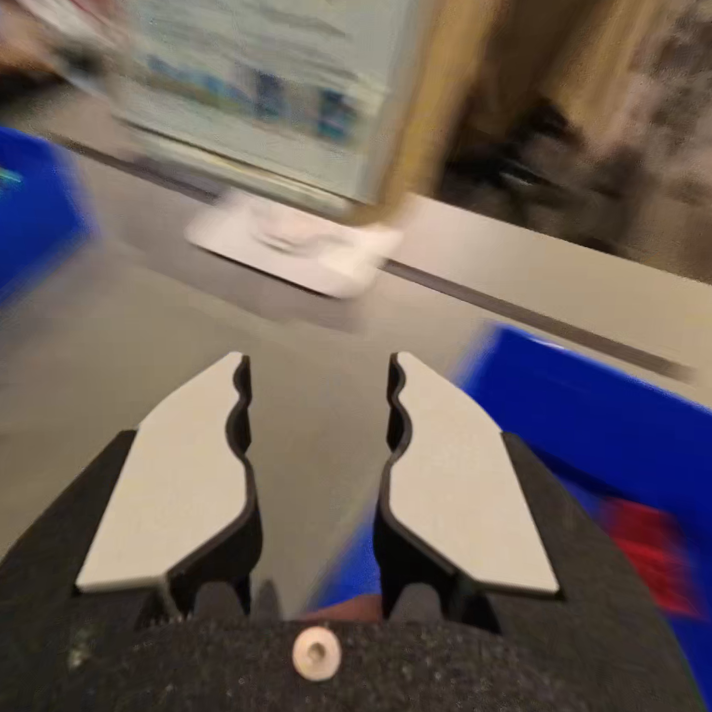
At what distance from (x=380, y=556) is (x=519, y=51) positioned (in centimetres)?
161.1

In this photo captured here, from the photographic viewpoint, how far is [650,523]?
0.293m

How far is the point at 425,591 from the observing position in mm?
58

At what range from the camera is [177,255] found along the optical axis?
490 mm

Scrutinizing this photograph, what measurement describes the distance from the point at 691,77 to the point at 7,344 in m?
2.394

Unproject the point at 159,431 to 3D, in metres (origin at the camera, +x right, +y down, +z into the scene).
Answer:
(-0.046, 0.018, 0.085)

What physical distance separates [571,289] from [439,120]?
11.11 inches

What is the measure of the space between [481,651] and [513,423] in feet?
1.074

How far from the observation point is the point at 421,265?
50.7cm

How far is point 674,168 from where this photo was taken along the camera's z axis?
7.491 ft

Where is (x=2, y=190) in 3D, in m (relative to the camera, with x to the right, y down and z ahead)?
(-0.367, -0.169, 0.384)

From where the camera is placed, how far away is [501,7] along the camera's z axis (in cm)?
124.6

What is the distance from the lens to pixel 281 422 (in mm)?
352

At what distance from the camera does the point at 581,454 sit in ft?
1.093

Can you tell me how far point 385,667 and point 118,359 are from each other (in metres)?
0.421

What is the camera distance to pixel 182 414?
9.1 centimetres

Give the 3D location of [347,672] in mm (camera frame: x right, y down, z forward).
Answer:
(-1, 39, 45)

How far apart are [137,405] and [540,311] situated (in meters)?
0.443
